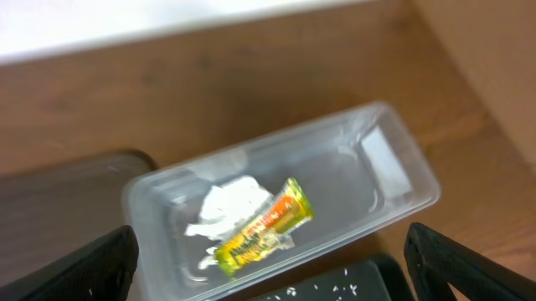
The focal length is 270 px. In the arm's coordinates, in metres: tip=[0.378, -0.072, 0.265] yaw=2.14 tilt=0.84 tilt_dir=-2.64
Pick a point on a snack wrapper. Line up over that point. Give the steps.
Snack wrapper: at (263, 237)
Spot straight below the gripper: (249, 262)
Offset right in the image ≈ 0.016 m
Offset up in the image ≈ 0.027 m
Image right, in the arm's axes = (cos(yaw), sin(yaw)) = (cos(2.14), sin(2.14)) = (-0.539, 0.842)
Image up, in the arm's axes = (-sin(yaw), cos(yaw)) = (-0.842, -0.539)
Move = offset right * image right + offset up * image up = 0.016 * (-0.539, 0.842) + 0.027 * (-0.842, -0.539) = (-0.031, -0.001) m
Target = tip + move = (0.378, -0.072) + (-0.031, -0.001) = (0.347, -0.073) m
Length of the move = sqrt((-0.031)^2 + (-0.001)^2) = 0.031 m
Lined up before the move (within 0.02 m)? 0.031 >= 0.02, so no
